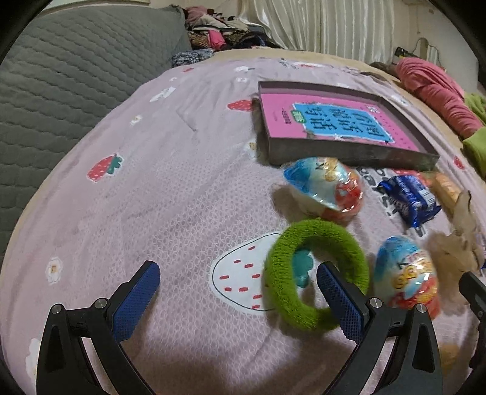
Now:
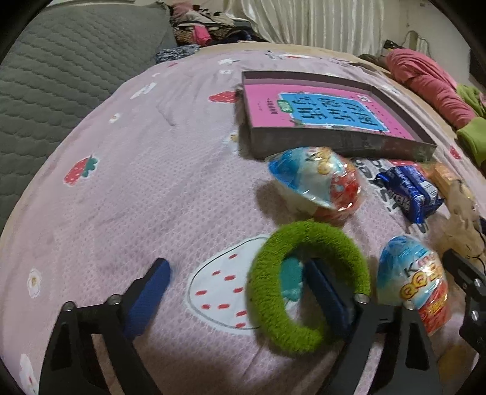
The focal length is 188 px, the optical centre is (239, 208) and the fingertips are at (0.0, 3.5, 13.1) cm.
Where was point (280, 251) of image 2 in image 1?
[292, 243]
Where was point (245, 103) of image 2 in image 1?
[262, 112]
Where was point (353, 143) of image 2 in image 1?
[359, 153]
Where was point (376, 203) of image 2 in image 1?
[377, 207]
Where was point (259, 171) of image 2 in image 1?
[274, 177]
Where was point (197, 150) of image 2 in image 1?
[219, 155]
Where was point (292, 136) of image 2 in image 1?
[304, 147]
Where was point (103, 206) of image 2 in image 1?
[131, 202]
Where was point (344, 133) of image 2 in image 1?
[351, 144]
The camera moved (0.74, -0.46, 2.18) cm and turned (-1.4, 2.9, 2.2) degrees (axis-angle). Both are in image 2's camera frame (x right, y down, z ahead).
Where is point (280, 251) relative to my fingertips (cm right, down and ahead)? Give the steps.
In image 1: (292, 243)
Lens distortion: small
With the camera's turn undone = (292, 243) rotated by (1.4, -2.9, -2.2) degrees = (283, 236)
Disparity in y = 236 - 251 = -15 px
Pixels from centre = 236 - 208 = 28 px
Depth = (focal length * move down - pixels from centre * move ahead) / disparity = (188 * (-0.46) - 28 * 2.18) / (-15) = (-86.48 - 61.04) / (-15) = -147.52 / (-15) = 9.8 cm
Right of the camera = (x - centre x) * depth / focal length = (280 - 239) * 9.8 / 188 = 2.1 cm
Down from the camera = (y - centre y) * depth / focal length = (251 - 208) * 9.8 / 188 = 2.2 cm
From the fingertips = (right, down, depth) - fingertips = (2.1, 2.2, 9.8) - (0.0, 3.5, 13.1) = (2.1, -1.3, -3.3) cm
Between the fingers? no
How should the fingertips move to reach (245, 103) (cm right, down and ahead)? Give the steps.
In image 1: (262, 112)
Lens distortion: too large to triangulate
Depth ~ 22.4 cm
Right of the camera ~ 0.8 cm
Down from the camera ~ -14.1 cm
From the fingertips = (right, down, depth) - fingertips = (0.8, -14.1, 22.4) - (0.0, 3.5, 13.1) = (0.8, -17.6, 9.3) cm
Between the fingers? no
